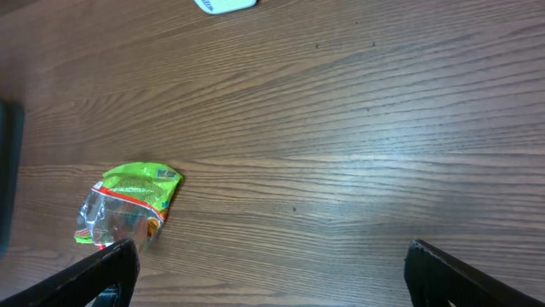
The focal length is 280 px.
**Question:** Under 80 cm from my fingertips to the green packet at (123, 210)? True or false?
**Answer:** true

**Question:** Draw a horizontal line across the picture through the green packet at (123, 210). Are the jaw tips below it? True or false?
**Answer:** true

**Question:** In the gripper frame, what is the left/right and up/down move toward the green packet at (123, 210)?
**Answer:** 20.2 cm left and 15.8 cm down

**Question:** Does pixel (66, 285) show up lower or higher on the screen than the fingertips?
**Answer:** lower

